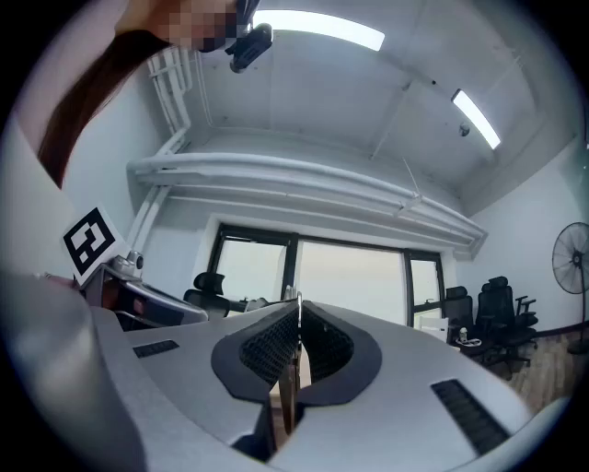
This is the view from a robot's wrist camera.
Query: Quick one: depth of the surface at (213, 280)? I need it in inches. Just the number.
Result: 39.6
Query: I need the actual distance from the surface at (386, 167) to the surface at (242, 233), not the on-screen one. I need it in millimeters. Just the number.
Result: 2310
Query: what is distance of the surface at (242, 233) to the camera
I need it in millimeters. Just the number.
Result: 1599
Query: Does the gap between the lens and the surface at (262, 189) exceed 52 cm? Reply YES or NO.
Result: YES.
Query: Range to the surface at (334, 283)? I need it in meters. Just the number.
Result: 1.585
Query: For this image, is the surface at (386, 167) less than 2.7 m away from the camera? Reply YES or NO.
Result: YES.
